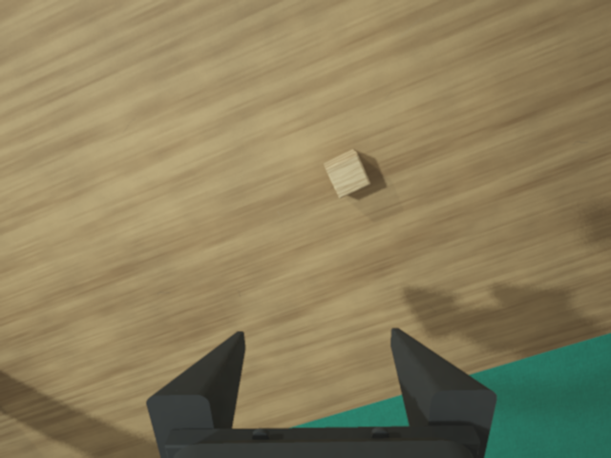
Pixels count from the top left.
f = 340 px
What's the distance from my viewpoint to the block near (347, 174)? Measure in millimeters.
About 252mm.

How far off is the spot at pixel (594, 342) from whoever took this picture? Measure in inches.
That's 46.3in.

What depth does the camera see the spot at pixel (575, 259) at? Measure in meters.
The spot at pixel (575, 259) sits about 0.308m away.

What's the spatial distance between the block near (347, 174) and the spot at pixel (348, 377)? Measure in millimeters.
About 218mm apart.

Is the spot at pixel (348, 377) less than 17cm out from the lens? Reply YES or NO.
NO.

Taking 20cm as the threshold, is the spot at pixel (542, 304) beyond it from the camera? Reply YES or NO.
YES.

